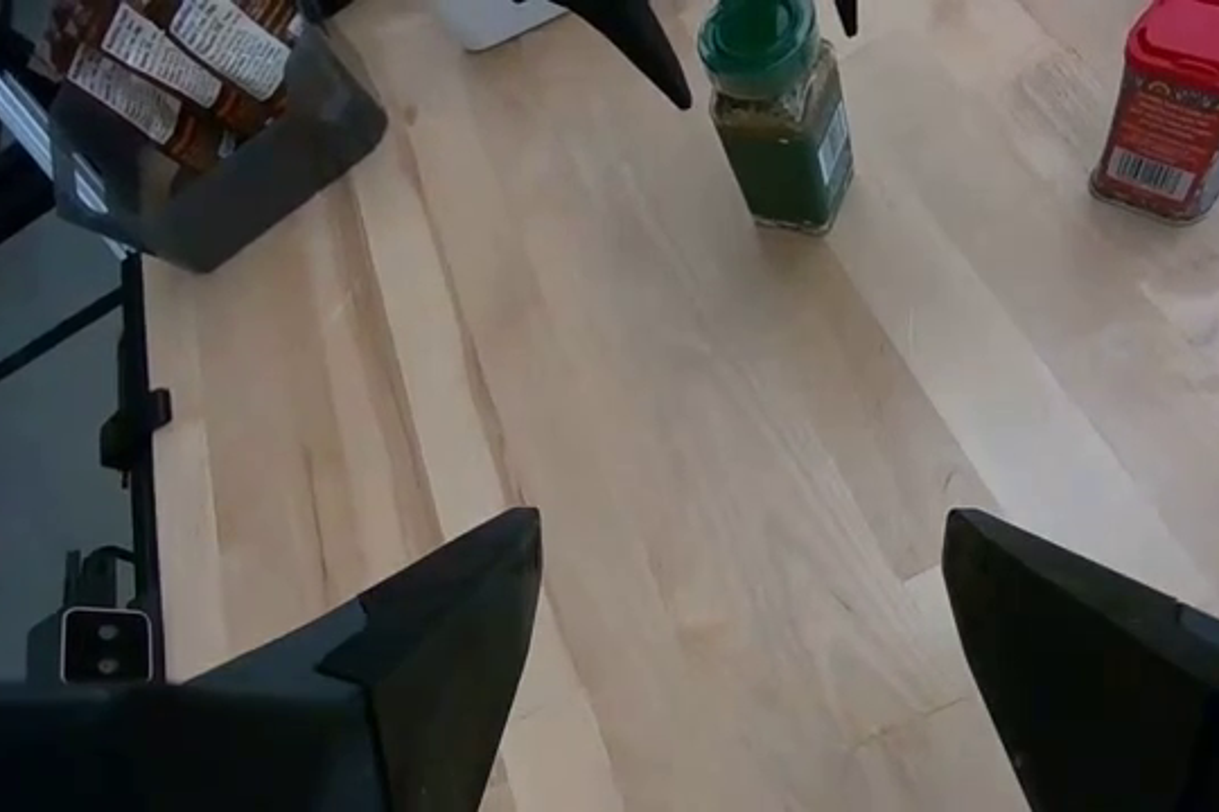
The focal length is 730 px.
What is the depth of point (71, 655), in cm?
35.8
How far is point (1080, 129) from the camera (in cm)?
32.5
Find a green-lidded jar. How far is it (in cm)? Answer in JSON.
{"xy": [768, 57], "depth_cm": 26.3}
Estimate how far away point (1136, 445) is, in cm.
27.5
